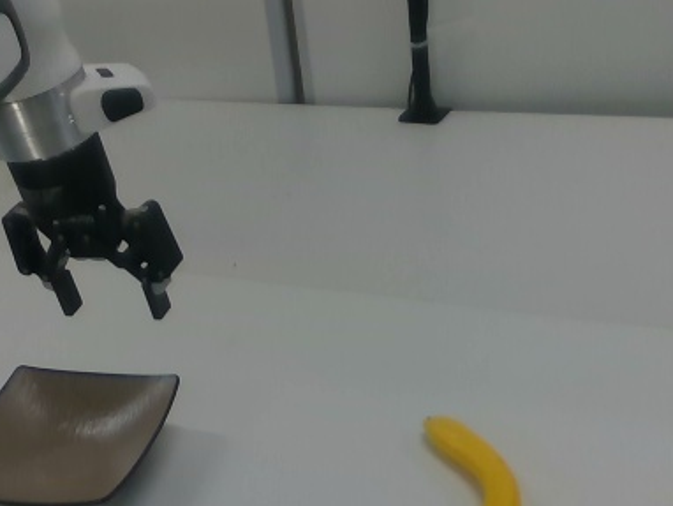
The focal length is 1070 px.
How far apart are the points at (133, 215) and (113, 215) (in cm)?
1.7
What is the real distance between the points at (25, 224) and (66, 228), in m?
0.047
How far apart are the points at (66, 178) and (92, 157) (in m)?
0.027
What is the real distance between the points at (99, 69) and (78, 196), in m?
0.099
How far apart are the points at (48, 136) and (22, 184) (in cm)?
5.5
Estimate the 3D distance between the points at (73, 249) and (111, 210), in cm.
5.9
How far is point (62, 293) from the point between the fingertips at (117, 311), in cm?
5.0
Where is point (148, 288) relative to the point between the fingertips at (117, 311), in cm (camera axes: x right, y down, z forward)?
3.3, -1.8, -4.7
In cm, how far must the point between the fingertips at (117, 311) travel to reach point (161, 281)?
6.6
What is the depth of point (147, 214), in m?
0.843
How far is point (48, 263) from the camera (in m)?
0.900
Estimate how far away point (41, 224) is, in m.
0.882
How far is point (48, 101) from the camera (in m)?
0.777
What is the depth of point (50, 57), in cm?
77.1
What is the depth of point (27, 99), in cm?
77.1
